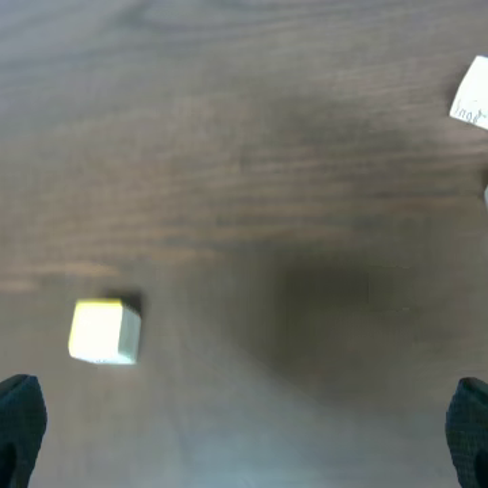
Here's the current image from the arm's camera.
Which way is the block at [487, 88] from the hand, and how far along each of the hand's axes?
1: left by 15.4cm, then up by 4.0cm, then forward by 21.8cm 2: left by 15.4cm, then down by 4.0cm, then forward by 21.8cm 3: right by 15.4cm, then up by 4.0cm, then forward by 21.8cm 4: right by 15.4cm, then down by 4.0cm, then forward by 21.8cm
3

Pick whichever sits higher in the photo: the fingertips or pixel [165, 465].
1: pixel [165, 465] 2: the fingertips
2

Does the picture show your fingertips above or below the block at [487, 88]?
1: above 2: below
2

